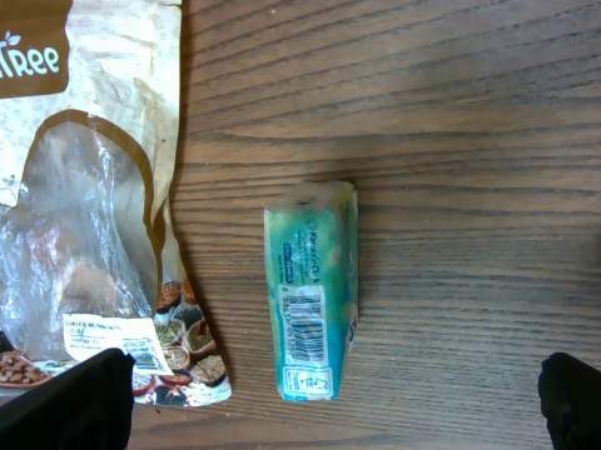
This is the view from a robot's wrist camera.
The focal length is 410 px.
Before approaching the snack pouch at <65, 64>, how far must I move horizontally and vertically to be lined up?
[a] 5in to the right; 2in down
[b] 5in to the left; 2in down
[c] 5in to the left; 2in up
[d] 5in to the right; 2in up
c
Suppose you drive the end effector forward by 1in. Would you still come up short of the teal packet at <313, 216>?
[a] No
[b] Yes
b
Along the gripper's pointing direction, how far is the fingertip plane from the snack pouch at <65, 64>?
4in
